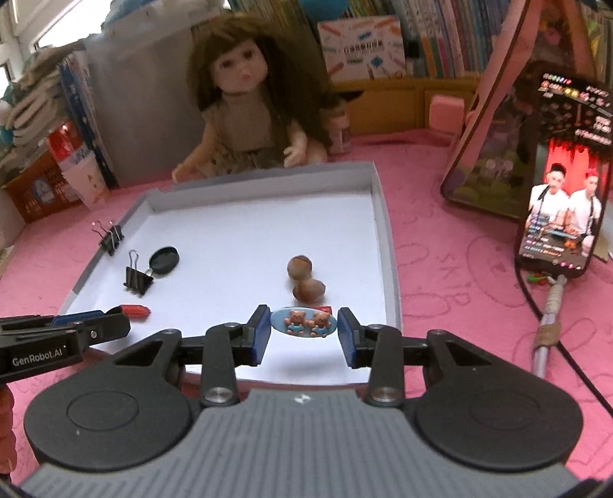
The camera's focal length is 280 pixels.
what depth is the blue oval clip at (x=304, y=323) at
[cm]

13.7 centimeters

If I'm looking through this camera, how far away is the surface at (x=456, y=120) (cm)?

24.3 centimeters

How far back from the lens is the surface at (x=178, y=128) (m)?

0.410 meters

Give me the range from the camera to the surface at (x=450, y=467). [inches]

1.3 inches

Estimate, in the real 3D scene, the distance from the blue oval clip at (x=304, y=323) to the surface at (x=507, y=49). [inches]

10.1 inches

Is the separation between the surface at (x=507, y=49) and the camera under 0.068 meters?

No

